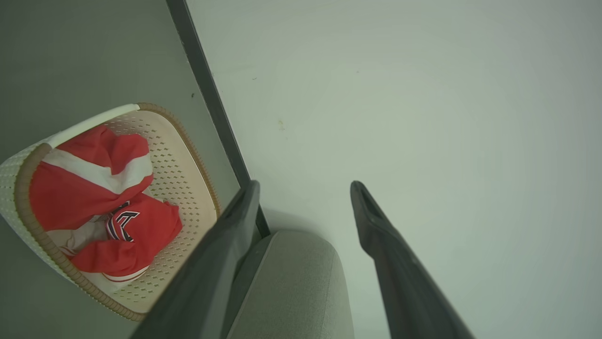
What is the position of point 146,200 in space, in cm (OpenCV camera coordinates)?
(-27.9, 3.6, 38.9)

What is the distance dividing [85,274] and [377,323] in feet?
3.919

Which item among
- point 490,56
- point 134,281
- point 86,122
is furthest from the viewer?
point 490,56

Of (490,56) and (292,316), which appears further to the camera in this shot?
(292,316)

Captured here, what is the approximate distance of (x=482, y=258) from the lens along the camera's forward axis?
709 mm

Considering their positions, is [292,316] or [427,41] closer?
[427,41]

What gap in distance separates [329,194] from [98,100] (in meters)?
0.587

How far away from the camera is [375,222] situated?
0.078 meters

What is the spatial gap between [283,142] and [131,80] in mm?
367

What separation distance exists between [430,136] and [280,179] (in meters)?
0.434

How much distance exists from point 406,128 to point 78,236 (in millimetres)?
669

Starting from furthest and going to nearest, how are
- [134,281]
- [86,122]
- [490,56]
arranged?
[490,56], [134,281], [86,122]

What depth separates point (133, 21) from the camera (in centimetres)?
42.2

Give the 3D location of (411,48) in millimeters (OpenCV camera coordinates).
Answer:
(220, -269, 451)

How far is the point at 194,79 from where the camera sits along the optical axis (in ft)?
1.903

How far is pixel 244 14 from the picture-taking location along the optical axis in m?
0.480

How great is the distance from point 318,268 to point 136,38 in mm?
713

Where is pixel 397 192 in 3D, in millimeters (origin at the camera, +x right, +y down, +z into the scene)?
(269, 35, 649)

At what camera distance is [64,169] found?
0.261 meters

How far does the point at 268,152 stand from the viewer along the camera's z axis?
672 millimetres

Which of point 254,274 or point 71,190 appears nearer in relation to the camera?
point 71,190

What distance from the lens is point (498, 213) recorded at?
60.8 centimetres

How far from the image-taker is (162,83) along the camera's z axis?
19.32 inches
